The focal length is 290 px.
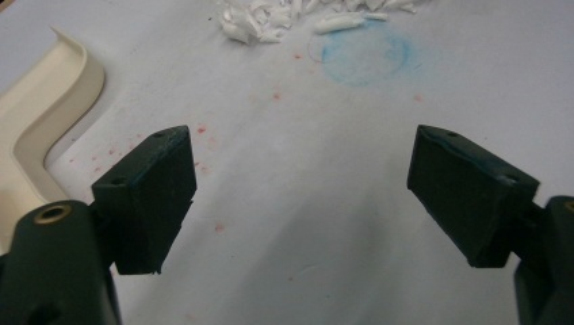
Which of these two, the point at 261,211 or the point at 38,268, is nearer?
the point at 38,268

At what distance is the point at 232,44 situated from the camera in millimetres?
188

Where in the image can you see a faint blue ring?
[366, 52]

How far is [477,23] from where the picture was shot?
146 mm

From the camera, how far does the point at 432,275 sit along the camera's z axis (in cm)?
10.2

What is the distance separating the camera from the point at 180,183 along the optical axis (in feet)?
0.305

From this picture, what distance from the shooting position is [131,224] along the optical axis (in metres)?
0.070

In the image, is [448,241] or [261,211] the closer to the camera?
[448,241]

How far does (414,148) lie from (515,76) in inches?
2.96

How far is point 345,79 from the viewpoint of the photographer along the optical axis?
0.151 meters

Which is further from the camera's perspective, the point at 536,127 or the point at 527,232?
the point at 536,127

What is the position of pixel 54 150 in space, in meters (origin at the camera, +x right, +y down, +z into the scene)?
(-0.147, -0.007, 0.185)

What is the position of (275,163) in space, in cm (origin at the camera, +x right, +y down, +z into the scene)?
(-0.5, 0.1, 13.9)

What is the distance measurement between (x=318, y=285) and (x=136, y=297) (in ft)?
0.263

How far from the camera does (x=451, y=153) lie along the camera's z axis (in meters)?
0.080

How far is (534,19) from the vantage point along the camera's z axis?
0.139 meters

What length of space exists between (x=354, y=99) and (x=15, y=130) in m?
0.232

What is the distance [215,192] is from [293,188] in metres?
0.038
